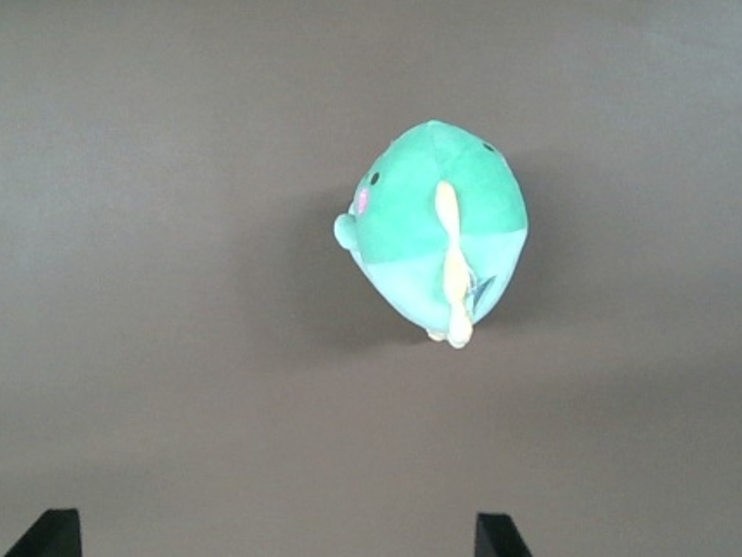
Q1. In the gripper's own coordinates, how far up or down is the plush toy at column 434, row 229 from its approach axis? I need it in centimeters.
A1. 6.6 up

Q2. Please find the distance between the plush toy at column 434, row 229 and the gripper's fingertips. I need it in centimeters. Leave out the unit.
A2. 23.8

